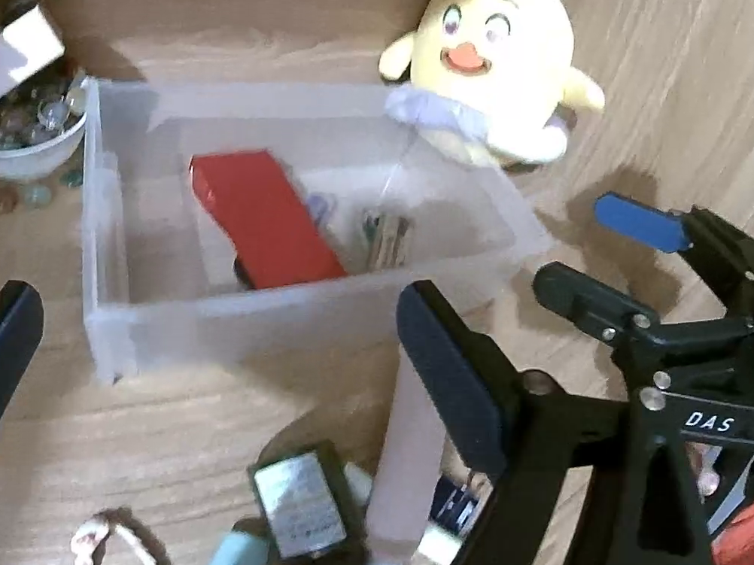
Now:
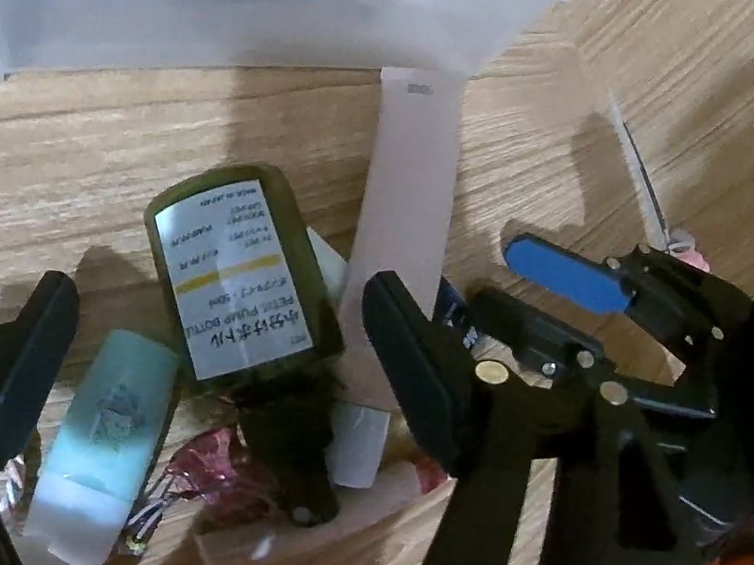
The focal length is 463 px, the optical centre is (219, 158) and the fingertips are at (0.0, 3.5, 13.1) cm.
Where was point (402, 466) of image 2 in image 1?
out of view
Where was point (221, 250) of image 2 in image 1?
[294, 493]
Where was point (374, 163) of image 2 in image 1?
[392, 412]
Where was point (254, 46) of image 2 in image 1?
[308, 336]
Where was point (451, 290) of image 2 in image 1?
[451, 482]
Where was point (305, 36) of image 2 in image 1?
[343, 325]
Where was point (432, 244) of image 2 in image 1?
[429, 462]
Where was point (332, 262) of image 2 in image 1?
[362, 483]
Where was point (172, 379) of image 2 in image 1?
[266, 557]
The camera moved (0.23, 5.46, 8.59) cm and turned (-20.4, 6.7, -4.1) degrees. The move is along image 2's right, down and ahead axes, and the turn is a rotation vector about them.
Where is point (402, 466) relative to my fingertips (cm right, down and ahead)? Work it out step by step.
Match in image 1: out of view, so can't triangulate
Depth: about 11.2 cm
Right of the camera: about 5.7 cm
Down from the camera: about 9.6 cm
Offset = (right, down, depth) - fingertips = (5.7, 9.6, 11.2) - (0.0, 3.5, 13.1) = (5.7, 6.1, -1.9) cm
Between the fingers? no
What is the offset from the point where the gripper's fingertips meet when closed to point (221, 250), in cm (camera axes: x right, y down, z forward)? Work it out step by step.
Match in image 1: (294, 493)
Lens distortion: too large to triangulate
Depth: about 10.2 cm
Right of the camera = (x - centre x) * depth / focal length = (221 - 219) * 10.2 / 463 = 0.0 cm
Down from the camera = (y - centre y) * depth / focal length = (250 - 158) * 10.2 / 463 = 2.0 cm
Offset = (right, down, depth) - fingertips = (0.0, 2.0, 10.2) - (0.0, 3.5, 13.1) = (0.0, -1.5, -2.9) cm
Between the fingers? no
